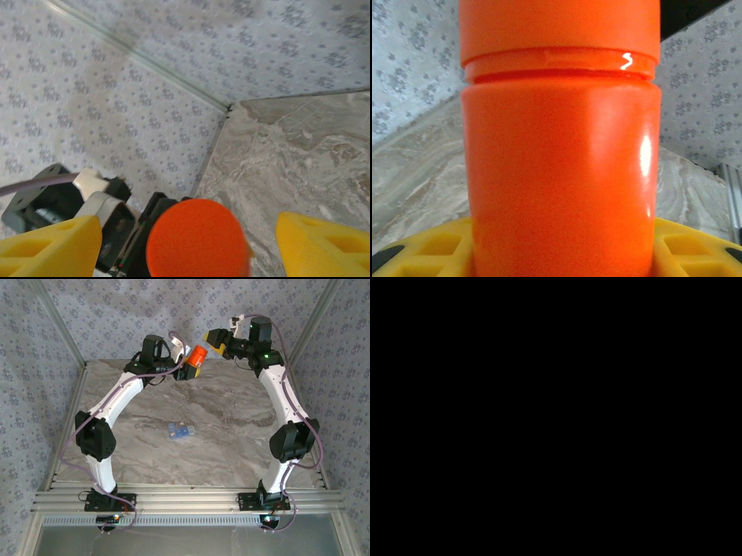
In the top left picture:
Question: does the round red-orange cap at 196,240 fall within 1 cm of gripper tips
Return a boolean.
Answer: False

